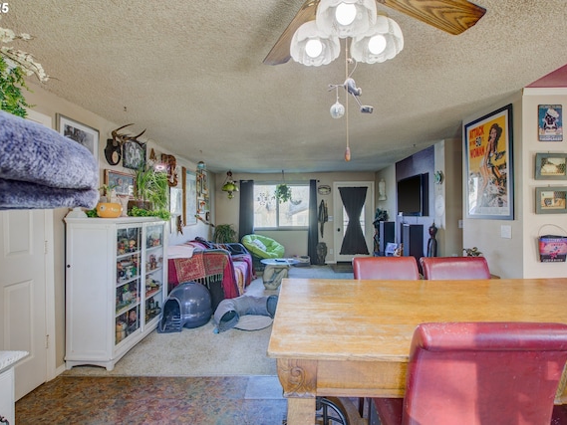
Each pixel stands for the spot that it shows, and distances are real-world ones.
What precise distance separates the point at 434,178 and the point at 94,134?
4051 millimetres

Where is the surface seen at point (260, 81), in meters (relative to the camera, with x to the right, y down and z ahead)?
(-0.16, -0.93, 2.04)

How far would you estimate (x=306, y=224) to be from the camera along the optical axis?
7.12 m

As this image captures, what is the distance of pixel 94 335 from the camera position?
235 cm

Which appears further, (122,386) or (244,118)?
(244,118)

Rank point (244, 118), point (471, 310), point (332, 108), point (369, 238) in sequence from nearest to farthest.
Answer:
1. point (471, 310)
2. point (332, 108)
3. point (244, 118)
4. point (369, 238)

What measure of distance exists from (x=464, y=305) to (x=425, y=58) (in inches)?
55.6

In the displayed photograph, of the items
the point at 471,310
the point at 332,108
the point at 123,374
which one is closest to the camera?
the point at 471,310

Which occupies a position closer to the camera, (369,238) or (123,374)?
(123,374)

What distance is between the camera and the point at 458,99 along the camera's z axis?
7.85 ft

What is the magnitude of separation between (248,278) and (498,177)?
3756 mm

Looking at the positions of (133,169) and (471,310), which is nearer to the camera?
(471,310)

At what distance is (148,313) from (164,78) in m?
2.35

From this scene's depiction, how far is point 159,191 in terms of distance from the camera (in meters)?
3.35

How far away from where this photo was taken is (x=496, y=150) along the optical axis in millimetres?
2512

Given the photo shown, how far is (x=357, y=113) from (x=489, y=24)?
1.38 metres

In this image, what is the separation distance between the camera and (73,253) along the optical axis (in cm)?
234

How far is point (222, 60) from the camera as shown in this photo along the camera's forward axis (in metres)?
1.76

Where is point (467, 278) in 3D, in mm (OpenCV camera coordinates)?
(1245, 445, 1966)

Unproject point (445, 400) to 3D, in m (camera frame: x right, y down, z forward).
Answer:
(0.46, 0.54, 0.83)

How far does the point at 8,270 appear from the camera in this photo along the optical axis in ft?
6.25

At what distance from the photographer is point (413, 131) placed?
3.38 meters

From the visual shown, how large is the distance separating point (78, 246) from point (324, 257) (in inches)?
210
